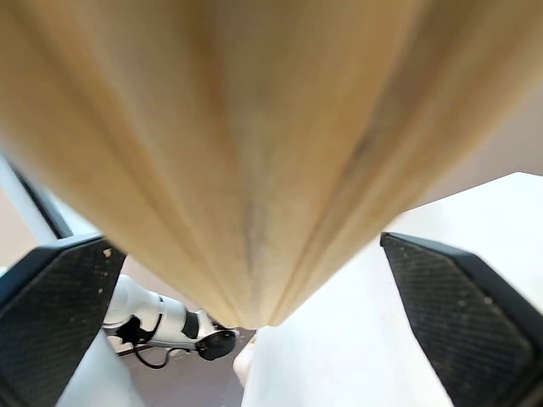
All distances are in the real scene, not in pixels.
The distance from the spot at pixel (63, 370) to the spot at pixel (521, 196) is 32.8 inches.
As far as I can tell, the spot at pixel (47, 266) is 2.6 inches from the camera.
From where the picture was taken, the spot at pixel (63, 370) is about 2.7 inches away.
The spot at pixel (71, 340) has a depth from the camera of 2.8 inches.
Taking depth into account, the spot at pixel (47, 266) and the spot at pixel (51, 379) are 1.1 inches apart.
